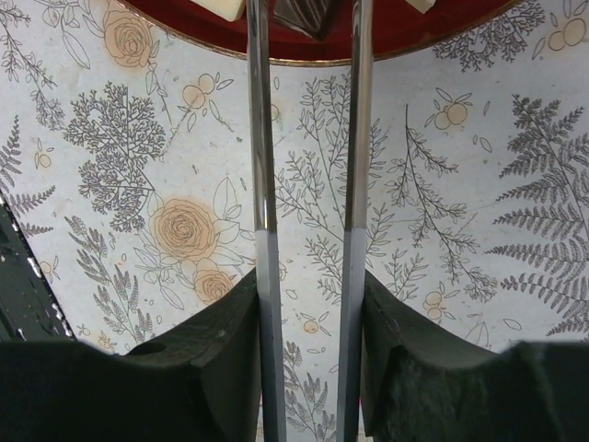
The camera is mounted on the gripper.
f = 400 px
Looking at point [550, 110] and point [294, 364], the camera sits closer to point [550, 110].
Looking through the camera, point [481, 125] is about 19.3 centimeters away.
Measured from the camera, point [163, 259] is 24.9 centimeters away.
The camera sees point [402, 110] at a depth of 19.7 centimeters.
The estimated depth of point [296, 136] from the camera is 21.0 centimeters.
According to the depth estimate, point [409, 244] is 22.1 centimeters from the camera.
